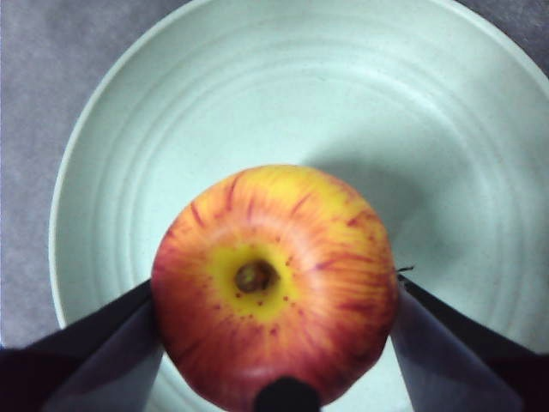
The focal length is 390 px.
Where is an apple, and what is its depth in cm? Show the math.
Pixel: (273, 282)
Edge pixels: (153, 297), (395, 275)
Apparent span = sqrt((395 - 153)^2 + (297 - 275)^2) = 243 px
True span: about 6.3 cm
Depth = focal length * true span / apparent span = 390 * 6.3 / 243 = 10.1 cm
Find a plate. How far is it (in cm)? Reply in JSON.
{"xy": [405, 98], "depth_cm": 14.2}
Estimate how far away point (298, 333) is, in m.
0.087
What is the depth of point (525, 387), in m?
0.068
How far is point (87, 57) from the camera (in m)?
0.182
